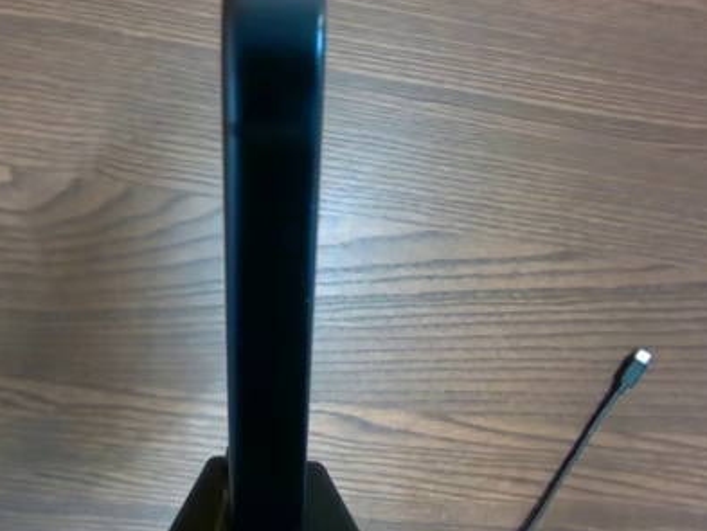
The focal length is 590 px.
Prompt: does pixel (558, 173) exceed 82 cm in distance from the camera
True or false?
Response: False

Prompt: depth of pixel (666, 153)
Tell me briefly.
Response: Close to 44.4 cm.

Prompt: What is the depth value of pixel (402, 56)? Tell me briefly.
Response: Roughly 38.7 cm.

Prompt: How far away does pixel (328, 125) sit from the point where this was shot? Answer in a sentence.
Response: The camera is 37.3 cm from pixel (328, 125).

Prompt: Could you check if pixel (83, 303) is closer to the camera than 71 cm? True or false?
Response: True

Prompt: Report the depth value at pixel (202, 51). Tell me briefly.
Response: Depth: 35.0 cm.

Prompt: What's the as-the-crow-flies distance from pixel (445, 18) to pixel (558, 173)? Tell me briefly.
Response: Best guess: 12.8 cm.

